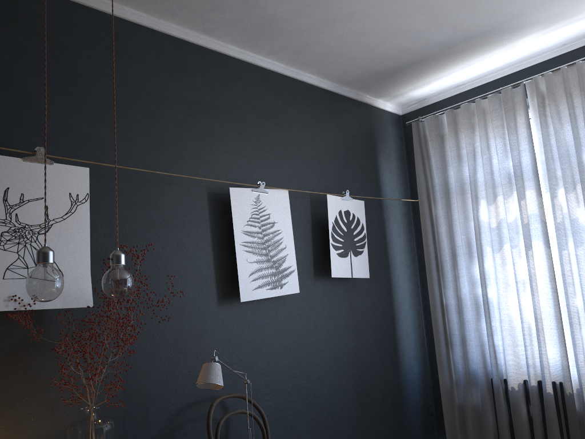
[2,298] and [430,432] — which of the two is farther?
[430,432]

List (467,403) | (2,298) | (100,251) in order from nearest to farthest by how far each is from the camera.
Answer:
(2,298), (100,251), (467,403)

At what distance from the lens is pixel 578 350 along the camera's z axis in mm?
3156

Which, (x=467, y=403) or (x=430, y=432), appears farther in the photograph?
(x=430, y=432)

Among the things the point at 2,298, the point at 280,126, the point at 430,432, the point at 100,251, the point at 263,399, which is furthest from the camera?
the point at 430,432

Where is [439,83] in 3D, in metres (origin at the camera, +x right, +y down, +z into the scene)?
(1.16, -1.13, 4.00)

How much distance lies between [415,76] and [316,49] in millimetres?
925

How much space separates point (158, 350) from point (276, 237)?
0.97m

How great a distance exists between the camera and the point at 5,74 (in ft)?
7.44

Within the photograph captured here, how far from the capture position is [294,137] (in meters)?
3.50

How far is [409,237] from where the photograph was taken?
4266mm

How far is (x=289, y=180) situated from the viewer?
3396 mm

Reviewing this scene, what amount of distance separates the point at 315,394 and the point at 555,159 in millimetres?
2207

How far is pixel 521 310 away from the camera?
136 inches

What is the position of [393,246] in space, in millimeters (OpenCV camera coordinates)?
(820, 149, 4096)

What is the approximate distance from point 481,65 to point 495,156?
684mm

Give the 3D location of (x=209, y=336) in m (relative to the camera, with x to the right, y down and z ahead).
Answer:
(-0.45, 0.60, 2.78)

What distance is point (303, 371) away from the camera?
321cm

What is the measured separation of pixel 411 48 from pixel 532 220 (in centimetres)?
143

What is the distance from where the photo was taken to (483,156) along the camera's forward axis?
371 centimetres

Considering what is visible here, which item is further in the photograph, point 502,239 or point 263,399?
point 502,239

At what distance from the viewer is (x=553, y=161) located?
11.0 feet

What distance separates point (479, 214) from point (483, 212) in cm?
3
